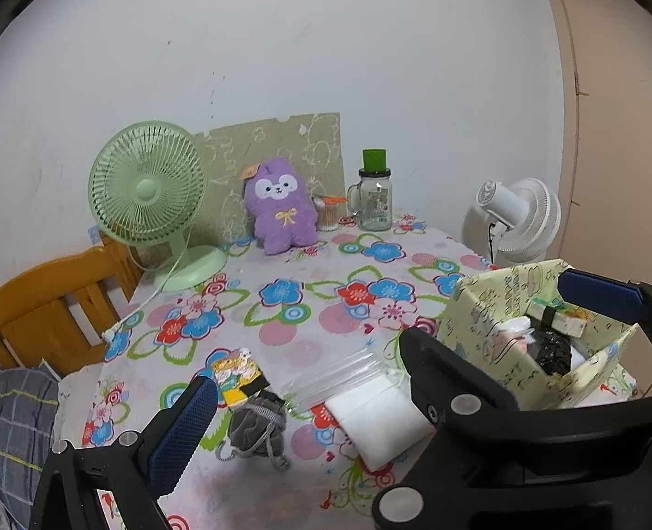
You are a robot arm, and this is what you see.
The spot at pixel (554, 262) and the spot at pixel (394, 250): which of them is farther from the lens?
the spot at pixel (394, 250)

I want to know how far the spot at pixel (554, 262) is from the spot at pixel (367, 237). Roughly is fine.
40 cm

Report the depth value at the spot at pixel (367, 237). Roughly is fine.
63 cm

Next: the spot at pixel (332, 310) or the spot at pixel (331, 95), which is closer to the camera?
the spot at pixel (332, 310)

